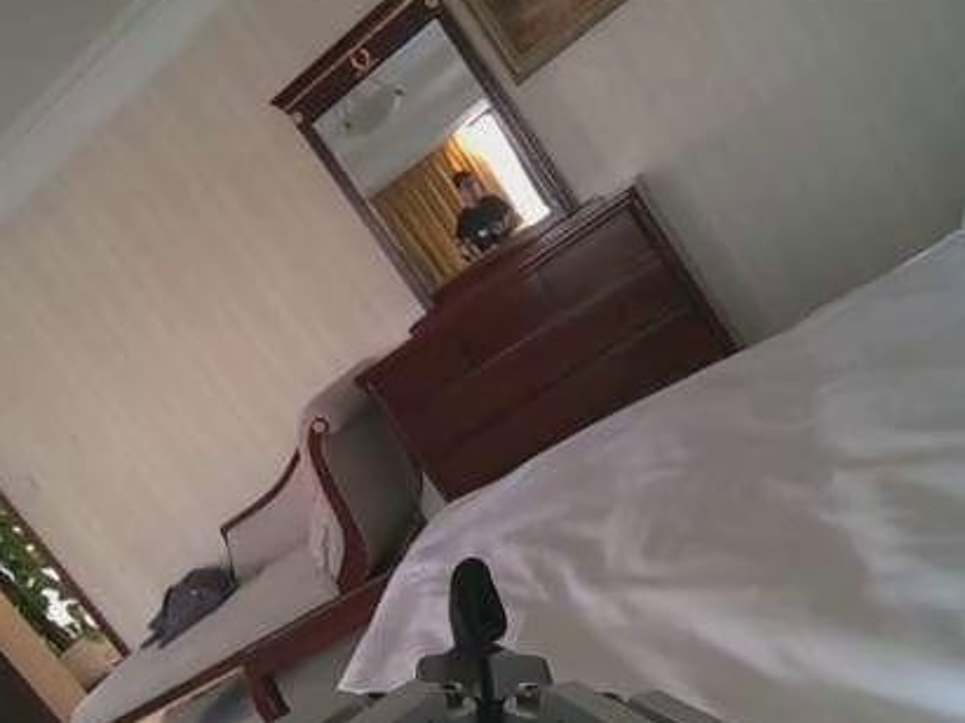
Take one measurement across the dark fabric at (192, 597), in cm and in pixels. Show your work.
Actual size ≈ 41.7 cm
Opposite edges: (150, 628), (227, 573)
Apparent size = √((227 - 150)² + (628 - 573)²) = 95 px
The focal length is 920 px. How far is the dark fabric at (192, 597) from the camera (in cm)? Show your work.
Depth = focal length × actual size / apparent size = 920 × 41.7 / 95 = 403.8 cm
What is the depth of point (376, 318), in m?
3.676
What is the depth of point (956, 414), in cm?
84.4
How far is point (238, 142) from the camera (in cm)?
356.1
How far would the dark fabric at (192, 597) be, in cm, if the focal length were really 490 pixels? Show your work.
Depth = focal length × actual size / apparent size = 490 × 41.7 / 95 = 215.1 cm
